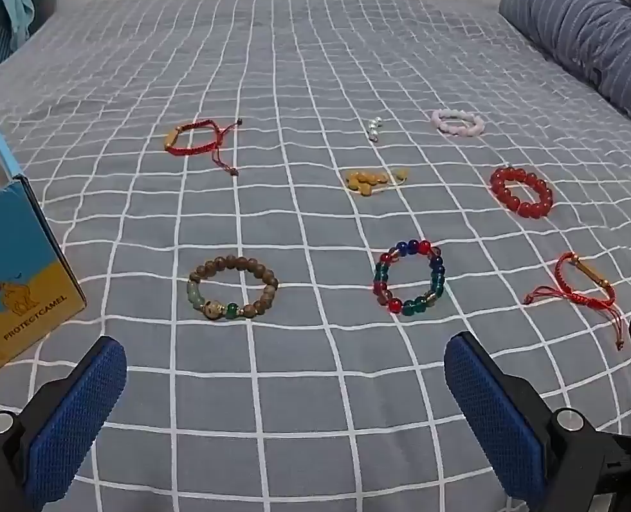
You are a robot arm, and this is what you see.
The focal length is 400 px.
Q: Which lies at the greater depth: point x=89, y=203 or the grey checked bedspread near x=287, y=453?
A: Point x=89, y=203.
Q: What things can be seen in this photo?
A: Several beaded and red cord bracelets, a few small yellow pieces, a small whitish item, a blue-and-yellow box and a grey checked bedspread.
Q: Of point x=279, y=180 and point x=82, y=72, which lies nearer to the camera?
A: Point x=279, y=180.
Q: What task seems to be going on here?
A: Picking up or sorting jewellery
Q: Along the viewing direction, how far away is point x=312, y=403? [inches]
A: 8.3 in.
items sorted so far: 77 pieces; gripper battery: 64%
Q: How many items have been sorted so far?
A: 77 pieces
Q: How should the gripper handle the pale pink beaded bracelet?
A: Grip it gently and lift it slowly
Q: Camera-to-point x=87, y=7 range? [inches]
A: 34.6 in.
